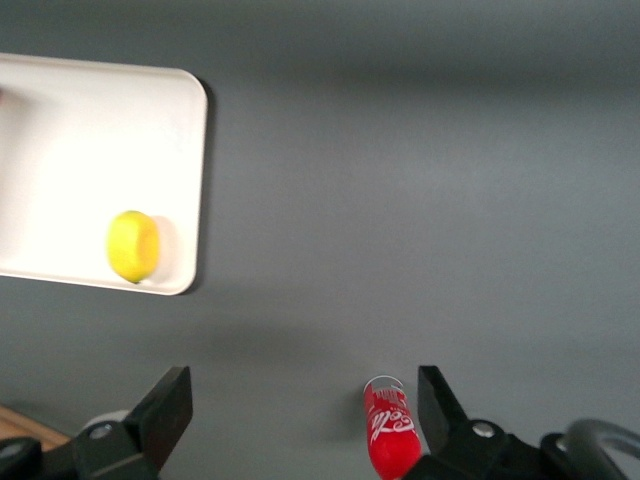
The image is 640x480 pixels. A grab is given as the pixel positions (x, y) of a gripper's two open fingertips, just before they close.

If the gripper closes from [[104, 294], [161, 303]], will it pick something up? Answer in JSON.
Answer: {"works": false, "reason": "misses"}

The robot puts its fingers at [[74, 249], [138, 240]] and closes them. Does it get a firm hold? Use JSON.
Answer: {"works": false, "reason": "finger_hits_object"}

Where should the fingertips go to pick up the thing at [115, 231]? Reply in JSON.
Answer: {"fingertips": [[126, 208], [144, 285]]}

